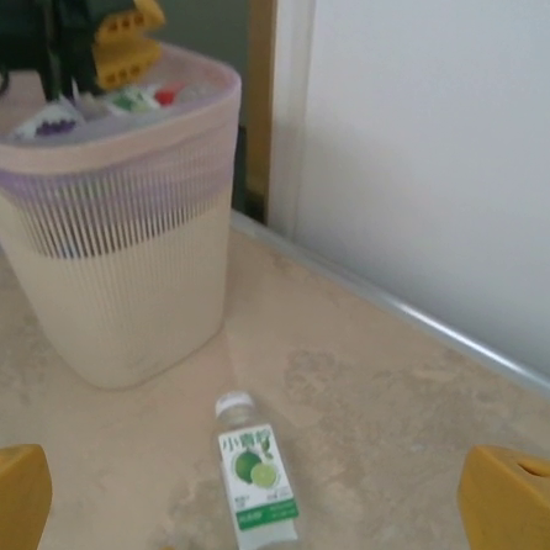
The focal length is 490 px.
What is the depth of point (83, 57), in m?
0.370
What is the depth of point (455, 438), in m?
0.511
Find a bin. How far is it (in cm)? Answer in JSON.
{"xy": [107, 212], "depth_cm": 40.5}
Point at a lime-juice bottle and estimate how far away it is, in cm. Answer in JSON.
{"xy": [263, 506], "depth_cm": 41.3}
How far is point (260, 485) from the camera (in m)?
0.427
